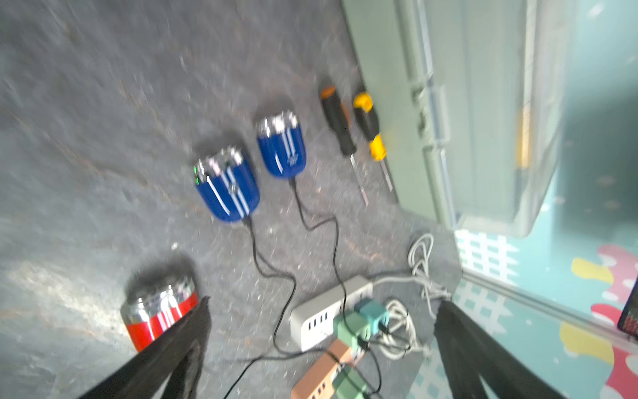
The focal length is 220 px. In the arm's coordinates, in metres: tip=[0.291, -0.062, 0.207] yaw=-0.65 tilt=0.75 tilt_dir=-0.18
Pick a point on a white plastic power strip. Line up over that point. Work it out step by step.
White plastic power strip: pixel (313, 315)
Where the gripper would land: (208, 220)
Error right in the image ≈ 0.126 m
Error up in the image ≈ -0.152 m
Image right, in the arm's axes = (cos(yaw), sin(yaw)) = (cos(-0.65), sin(-0.65)) = (0.796, -0.605)
Image up, in the arm's axes = (-sin(yaw), cos(yaw)) = (0.605, 0.796)
Move = error right · image right + error up · image up = 0.126 · (0.796, -0.605) + (-0.152) · (0.605, 0.796) = (0.008, -0.197) m
New position = tip + move = (0.291, -0.062) + (0.008, -0.197) = (0.299, -0.259) m
Distance to move = √(0.008² + (-0.197)²) = 0.197 m
Lined up before moving (within 0.02 m)? 0.197 ≥ 0.02, so no
